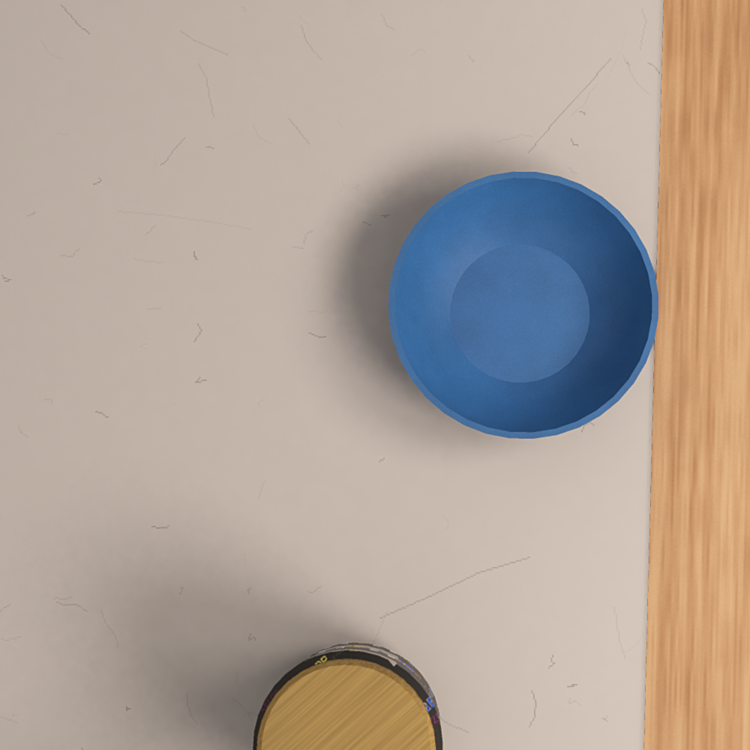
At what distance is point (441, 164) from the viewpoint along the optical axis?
91.5cm

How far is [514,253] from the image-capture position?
0.91 metres

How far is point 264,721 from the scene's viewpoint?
0.77 m

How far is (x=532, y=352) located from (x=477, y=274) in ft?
0.15

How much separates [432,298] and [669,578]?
173 mm

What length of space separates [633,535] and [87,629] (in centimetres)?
26.2

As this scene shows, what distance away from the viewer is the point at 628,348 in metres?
0.88

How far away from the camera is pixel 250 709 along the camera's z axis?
2.920ft

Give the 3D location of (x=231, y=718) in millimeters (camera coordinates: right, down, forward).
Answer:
(-67, 161, 890)

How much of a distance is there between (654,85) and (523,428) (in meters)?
0.18

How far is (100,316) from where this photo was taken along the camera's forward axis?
0.91 m

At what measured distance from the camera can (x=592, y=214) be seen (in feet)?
2.90

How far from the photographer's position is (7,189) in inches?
36.18

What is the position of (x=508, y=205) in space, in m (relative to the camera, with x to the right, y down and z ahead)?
(0.063, -0.080, 0.893)
